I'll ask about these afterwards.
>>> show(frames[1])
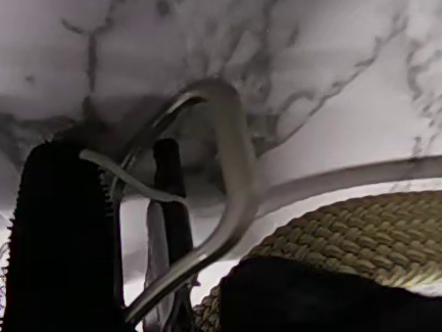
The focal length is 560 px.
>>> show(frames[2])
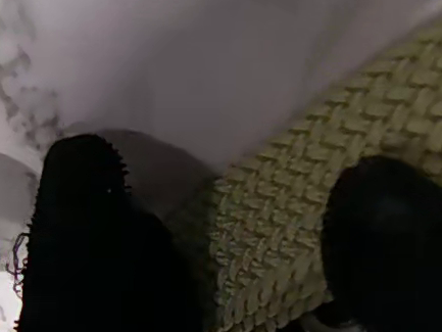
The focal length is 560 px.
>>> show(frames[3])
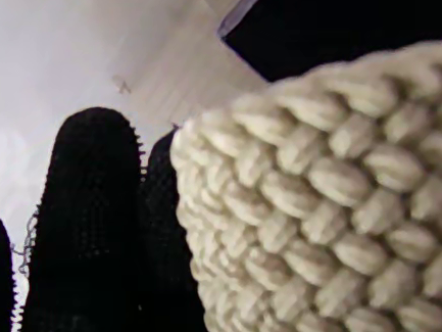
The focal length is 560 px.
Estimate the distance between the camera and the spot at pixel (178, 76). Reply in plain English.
52.4 centimetres.
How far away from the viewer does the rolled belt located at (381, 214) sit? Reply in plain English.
7.1 centimetres or so.
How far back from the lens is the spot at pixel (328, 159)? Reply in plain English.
Depth: 7.3 centimetres.
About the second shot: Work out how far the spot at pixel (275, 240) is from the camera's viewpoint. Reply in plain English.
About 10.8 centimetres from the camera.
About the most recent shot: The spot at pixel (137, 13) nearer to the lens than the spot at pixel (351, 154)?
No.
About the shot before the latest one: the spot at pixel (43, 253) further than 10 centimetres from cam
No.
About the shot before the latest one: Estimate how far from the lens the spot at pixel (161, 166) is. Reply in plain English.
12.4 centimetres, roughly.
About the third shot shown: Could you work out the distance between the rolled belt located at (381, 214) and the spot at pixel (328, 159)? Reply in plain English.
It's about 1.0 centimetres.
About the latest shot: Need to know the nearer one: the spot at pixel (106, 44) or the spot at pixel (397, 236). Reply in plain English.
It looks like the spot at pixel (397, 236) is nearer.
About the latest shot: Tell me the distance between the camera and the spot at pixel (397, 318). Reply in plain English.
7.1 centimetres.
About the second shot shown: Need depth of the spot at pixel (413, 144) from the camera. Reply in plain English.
It's about 10.2 centimetres away.
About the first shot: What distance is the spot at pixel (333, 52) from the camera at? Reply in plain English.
12.0 centimetres from the camera.
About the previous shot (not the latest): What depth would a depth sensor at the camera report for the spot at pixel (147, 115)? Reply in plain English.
Around 11.1 centimetres.
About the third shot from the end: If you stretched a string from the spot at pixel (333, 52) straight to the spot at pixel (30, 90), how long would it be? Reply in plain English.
That's roughly 6.1 centimetres.
